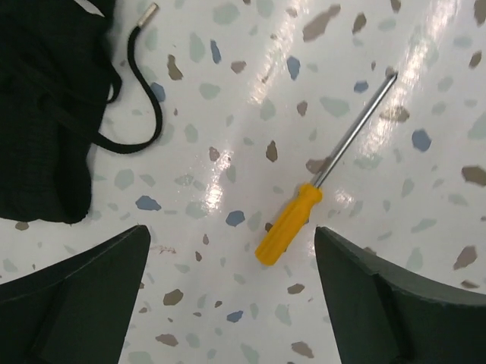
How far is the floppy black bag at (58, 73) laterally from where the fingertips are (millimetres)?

Roughly 124 millimetres to the left.

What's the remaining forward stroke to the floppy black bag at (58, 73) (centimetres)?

11.4 centimetres forward.

